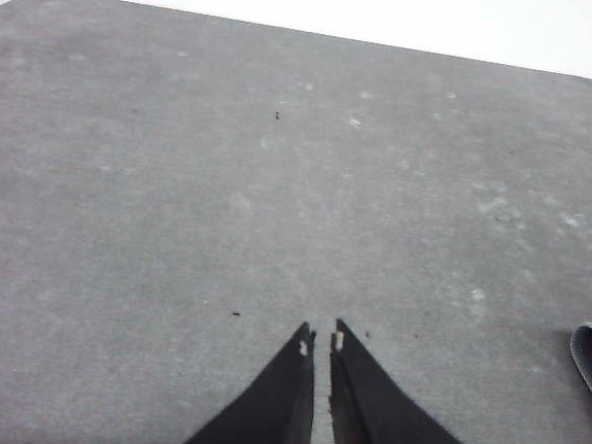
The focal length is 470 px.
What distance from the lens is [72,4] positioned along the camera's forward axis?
62.7 cm

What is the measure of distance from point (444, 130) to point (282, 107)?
170 millimetres

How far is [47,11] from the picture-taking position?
23.28 inches

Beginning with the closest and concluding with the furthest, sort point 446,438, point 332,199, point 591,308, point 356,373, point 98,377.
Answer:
point 446,438
point 356,373
point 98,377
point 591,308
point 332,199

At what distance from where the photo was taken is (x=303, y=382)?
91 millimetres

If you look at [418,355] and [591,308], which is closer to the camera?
[418,355]

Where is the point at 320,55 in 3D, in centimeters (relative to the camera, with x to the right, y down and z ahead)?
(3.3, -21.8, 61.4)

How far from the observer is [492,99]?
57.5 cm

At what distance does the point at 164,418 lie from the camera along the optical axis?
0.21m

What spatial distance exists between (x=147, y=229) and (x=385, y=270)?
155mm

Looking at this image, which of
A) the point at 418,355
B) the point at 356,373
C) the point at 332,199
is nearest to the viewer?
the point at 356,373

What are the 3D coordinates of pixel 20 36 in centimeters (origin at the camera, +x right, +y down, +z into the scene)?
(-29.4, -19.8, 51.9)

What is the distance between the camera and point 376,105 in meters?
0.51

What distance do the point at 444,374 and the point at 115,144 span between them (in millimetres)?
292

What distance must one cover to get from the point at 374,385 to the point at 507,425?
6.87 inches

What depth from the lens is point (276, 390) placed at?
8.9 cm

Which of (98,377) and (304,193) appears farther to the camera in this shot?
(304,193)

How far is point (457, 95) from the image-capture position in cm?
57.1

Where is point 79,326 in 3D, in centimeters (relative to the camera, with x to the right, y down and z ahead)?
(-10.7, 5.2, 24.0)

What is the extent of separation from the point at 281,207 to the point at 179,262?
0.09 meters

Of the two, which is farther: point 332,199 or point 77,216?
point 332,199

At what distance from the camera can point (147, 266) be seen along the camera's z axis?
27.8 centimetres

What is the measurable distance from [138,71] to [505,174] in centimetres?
37.7
